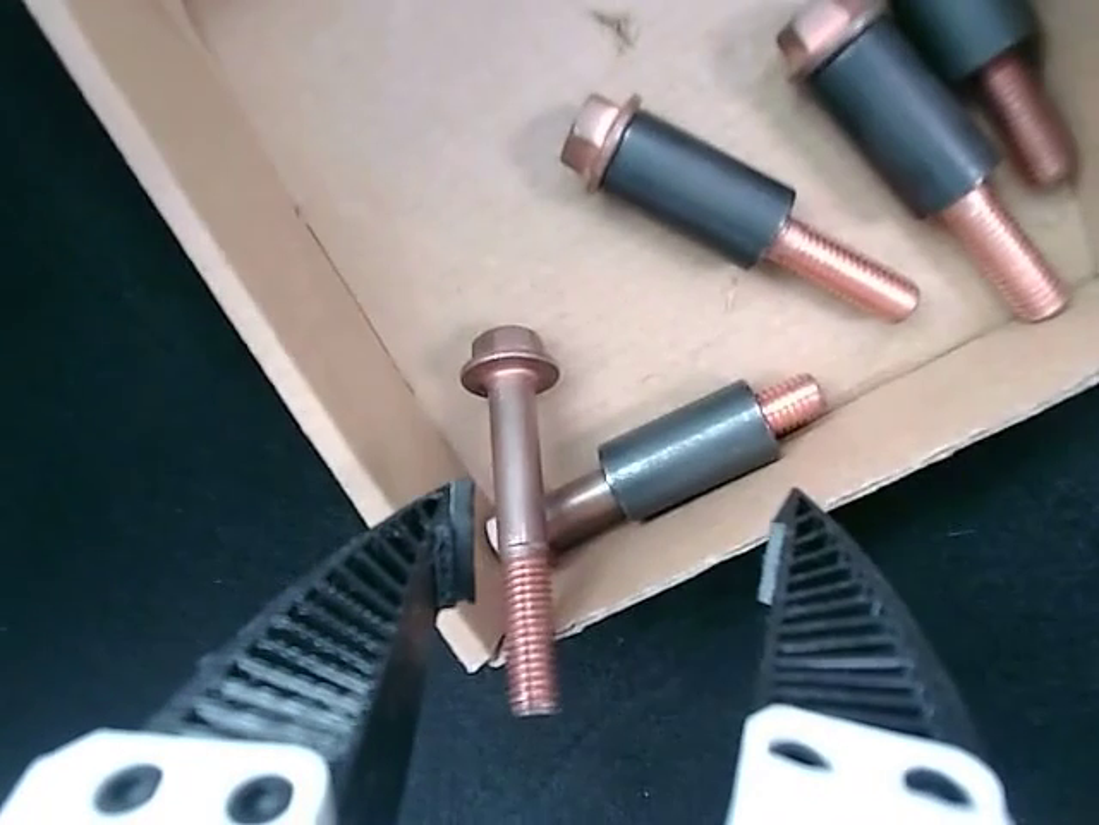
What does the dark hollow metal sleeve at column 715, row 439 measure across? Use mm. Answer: 19 mm
